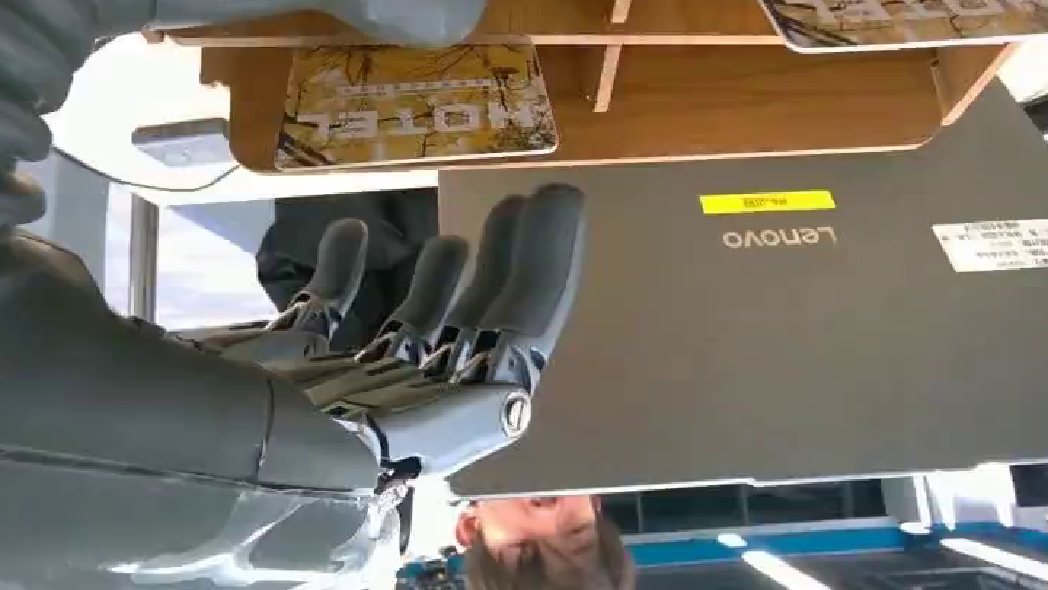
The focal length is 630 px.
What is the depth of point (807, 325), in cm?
29.6
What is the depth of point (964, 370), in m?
0.282
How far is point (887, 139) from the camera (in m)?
0.163
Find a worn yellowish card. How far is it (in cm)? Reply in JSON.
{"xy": [389, 105], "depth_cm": 12.6}
